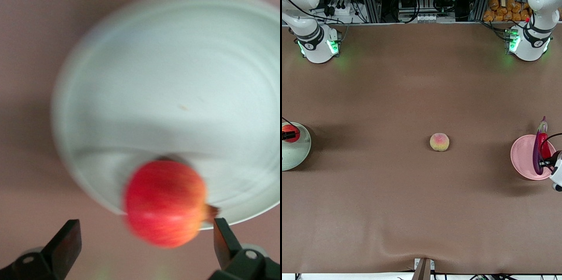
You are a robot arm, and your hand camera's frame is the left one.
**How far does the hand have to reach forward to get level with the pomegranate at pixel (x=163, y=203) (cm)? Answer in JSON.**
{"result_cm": 1.5}

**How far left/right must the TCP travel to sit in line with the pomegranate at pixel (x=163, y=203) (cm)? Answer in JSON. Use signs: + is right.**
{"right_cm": 1.2}

